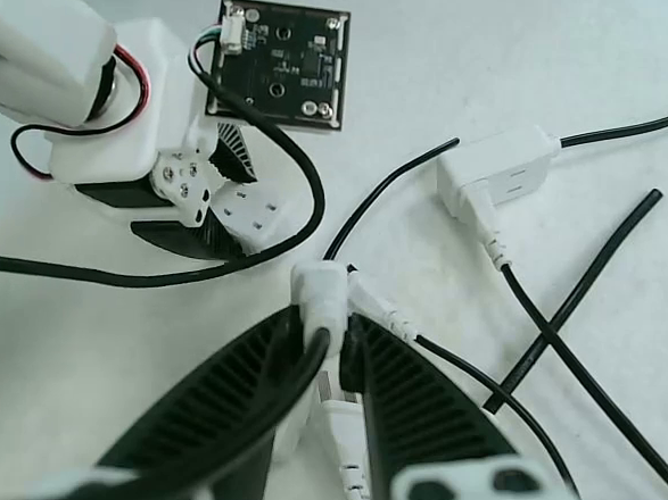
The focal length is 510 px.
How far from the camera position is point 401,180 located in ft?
0.88

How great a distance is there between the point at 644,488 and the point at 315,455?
12.0 centimetres

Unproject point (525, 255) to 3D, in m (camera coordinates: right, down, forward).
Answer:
(0.086, 0.002, 0.230)

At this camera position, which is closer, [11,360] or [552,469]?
[552,469]

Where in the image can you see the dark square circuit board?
(279, 64)

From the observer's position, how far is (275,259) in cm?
26.1

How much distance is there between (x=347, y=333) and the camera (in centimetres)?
12.4

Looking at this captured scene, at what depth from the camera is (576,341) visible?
0.21 meters

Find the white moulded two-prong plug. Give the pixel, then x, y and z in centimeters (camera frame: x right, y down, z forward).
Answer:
(320, 293), at (-0.3, 1.1, 12.8)

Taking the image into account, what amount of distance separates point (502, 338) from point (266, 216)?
0.407ft

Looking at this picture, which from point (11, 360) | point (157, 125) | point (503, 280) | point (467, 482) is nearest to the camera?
point (467, 482)

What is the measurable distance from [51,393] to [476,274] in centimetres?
21.0

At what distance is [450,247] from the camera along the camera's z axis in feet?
0.79

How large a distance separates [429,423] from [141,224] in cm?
15.8

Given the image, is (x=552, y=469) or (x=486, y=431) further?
(x=552, y=469)

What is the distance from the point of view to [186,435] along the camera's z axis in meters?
0.09

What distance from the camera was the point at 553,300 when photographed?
217 mm

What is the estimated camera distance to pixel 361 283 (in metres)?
0.23

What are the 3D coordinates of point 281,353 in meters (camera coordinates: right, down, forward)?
(-0.012, 0.024, 0.116)
